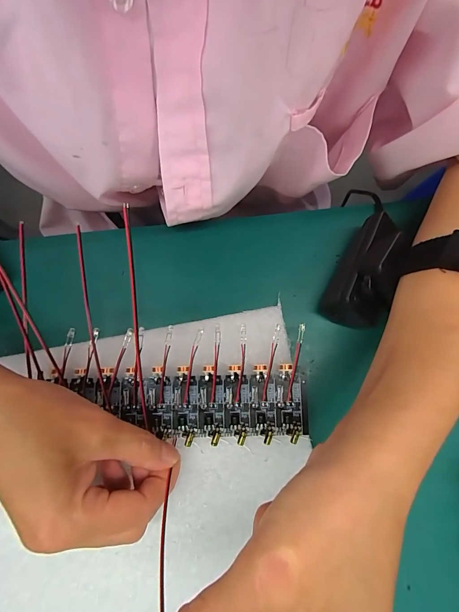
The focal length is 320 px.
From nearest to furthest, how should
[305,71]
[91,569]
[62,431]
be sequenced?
1. [62,431]
2. [305,71]
3. [91,569]

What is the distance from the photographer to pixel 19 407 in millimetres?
134

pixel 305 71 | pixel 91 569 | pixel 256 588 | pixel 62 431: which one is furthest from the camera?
pixel 91 569

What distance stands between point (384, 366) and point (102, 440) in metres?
0.133

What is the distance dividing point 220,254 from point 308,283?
0.214 ft

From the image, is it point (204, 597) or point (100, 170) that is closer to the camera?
point (204, 597)

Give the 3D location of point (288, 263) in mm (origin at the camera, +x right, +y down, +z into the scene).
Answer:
(42, -29, 226)

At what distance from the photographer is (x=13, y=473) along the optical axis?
0.127 meters

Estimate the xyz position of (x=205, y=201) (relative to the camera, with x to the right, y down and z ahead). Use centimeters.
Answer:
(-1.4, -6.5, 20.5)

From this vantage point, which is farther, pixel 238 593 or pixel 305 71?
pixel 305 71

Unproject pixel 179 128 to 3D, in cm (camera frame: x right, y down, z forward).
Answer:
(-2.7, -9.6, 17.9)

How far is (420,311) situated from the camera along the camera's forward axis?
0.478 feet

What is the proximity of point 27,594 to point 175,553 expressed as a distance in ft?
0.278

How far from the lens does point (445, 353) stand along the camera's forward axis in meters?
0.128

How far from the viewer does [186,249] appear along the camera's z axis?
0.747 ft

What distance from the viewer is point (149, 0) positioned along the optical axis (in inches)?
6.12

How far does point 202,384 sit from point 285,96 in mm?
163

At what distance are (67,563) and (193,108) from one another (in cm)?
26.1

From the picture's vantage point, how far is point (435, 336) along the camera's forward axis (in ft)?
0.438

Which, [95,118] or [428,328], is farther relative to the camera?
[95,118]

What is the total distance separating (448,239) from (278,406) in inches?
5.06

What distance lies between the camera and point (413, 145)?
0.189 meters

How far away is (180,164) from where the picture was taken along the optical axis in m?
0.190
